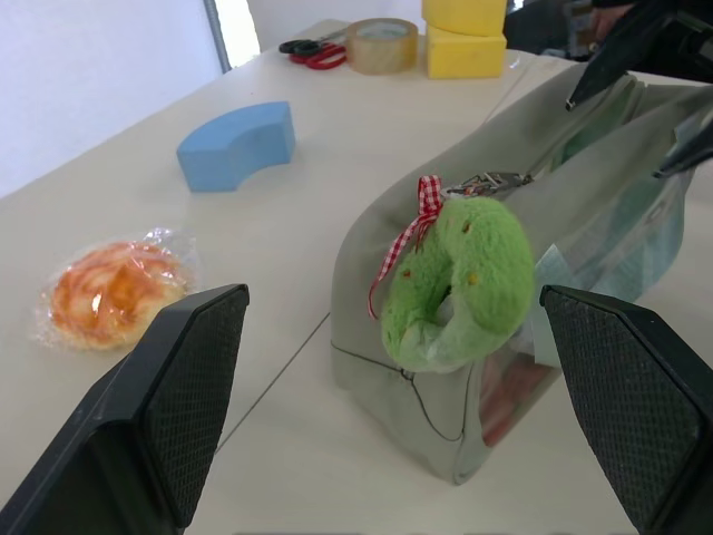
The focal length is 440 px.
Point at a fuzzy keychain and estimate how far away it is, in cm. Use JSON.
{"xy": [471, 256], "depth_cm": 12.5}
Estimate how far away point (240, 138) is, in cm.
44.6
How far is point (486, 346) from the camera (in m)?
0.128
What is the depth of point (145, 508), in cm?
6.2
